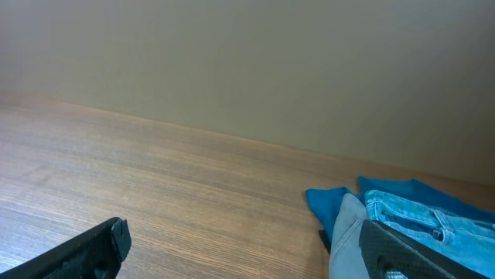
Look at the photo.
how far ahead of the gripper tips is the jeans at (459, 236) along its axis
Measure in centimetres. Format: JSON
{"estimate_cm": 19}

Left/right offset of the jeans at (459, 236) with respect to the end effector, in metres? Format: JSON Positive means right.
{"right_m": 0.29}

